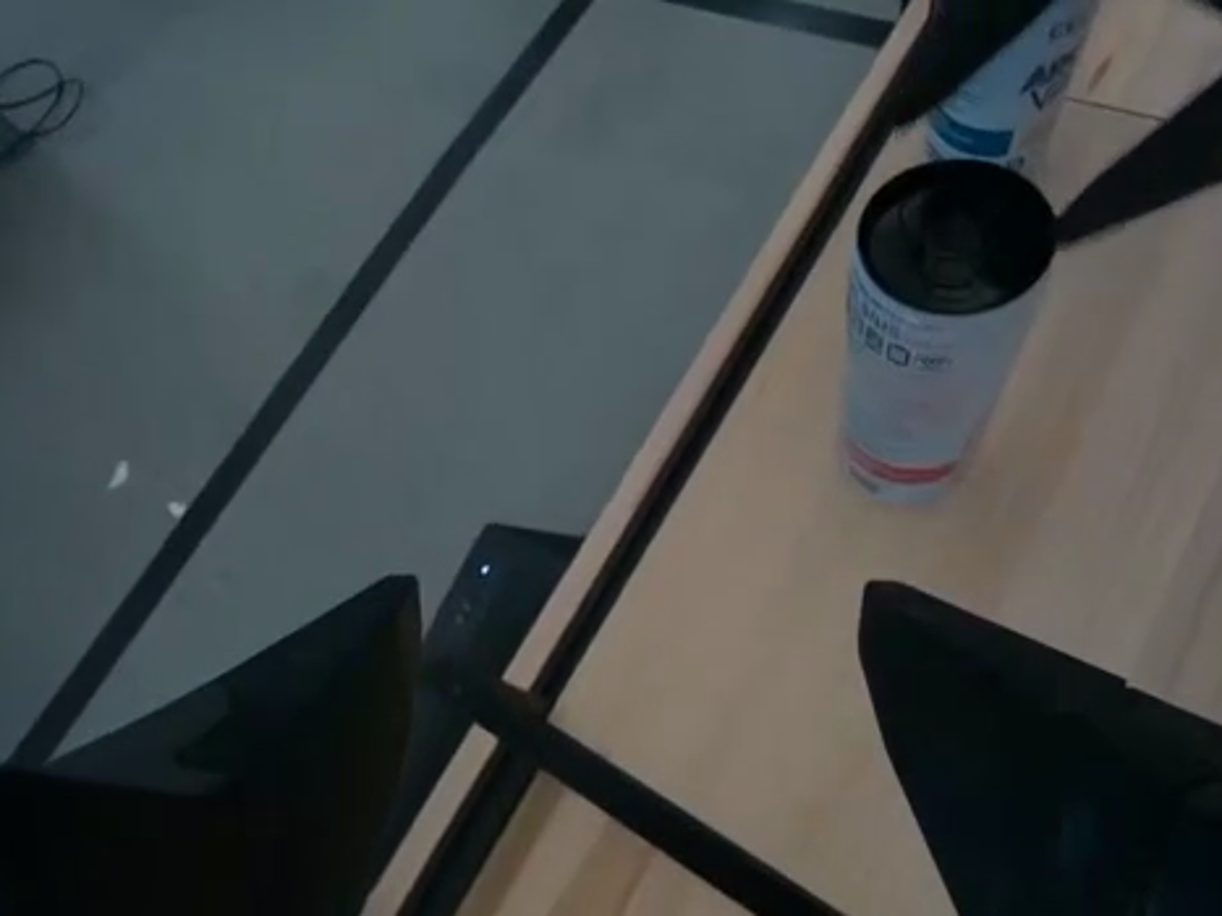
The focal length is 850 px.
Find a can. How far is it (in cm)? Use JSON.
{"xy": [956, 247], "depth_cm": 24.2}
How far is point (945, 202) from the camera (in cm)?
24.6
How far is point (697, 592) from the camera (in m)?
0.378
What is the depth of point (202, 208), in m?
1.907
